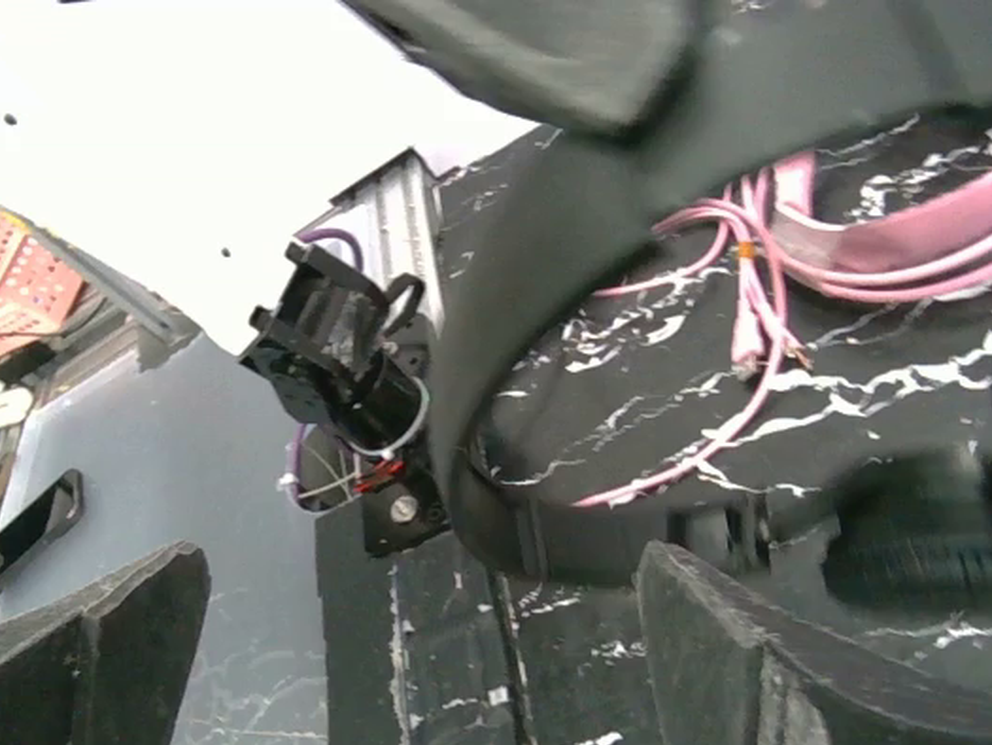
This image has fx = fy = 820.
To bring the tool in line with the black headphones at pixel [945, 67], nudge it right.
